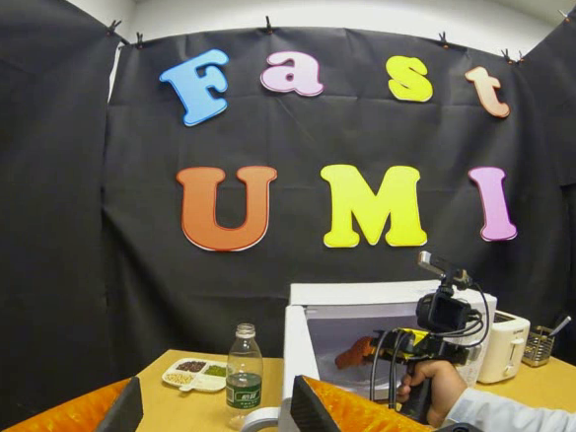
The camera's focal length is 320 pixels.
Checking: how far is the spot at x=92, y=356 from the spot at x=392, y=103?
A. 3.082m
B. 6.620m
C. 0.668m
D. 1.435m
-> D
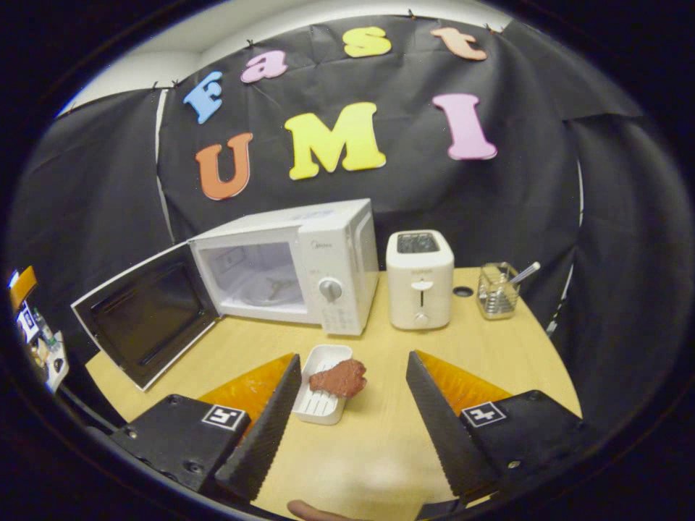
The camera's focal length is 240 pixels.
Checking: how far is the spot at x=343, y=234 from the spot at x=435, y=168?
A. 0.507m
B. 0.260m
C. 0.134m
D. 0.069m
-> A
